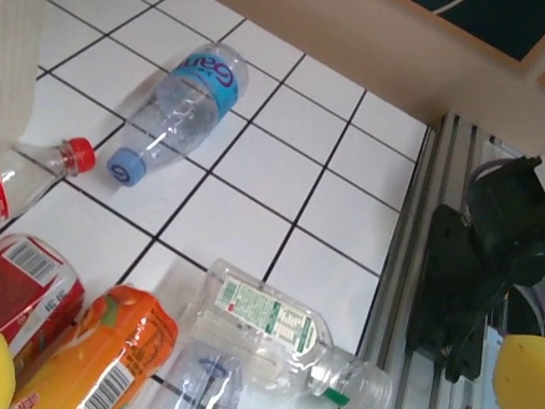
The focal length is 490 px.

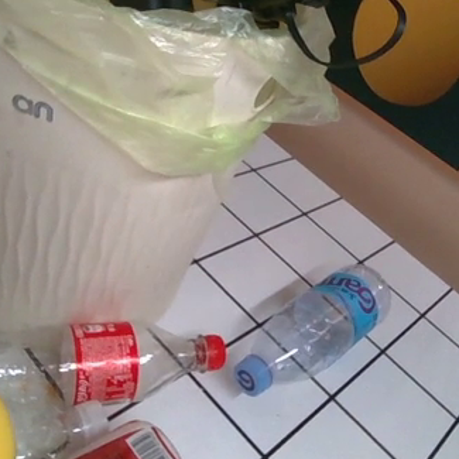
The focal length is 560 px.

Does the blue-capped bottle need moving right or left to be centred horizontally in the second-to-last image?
Right

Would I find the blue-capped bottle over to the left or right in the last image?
Right

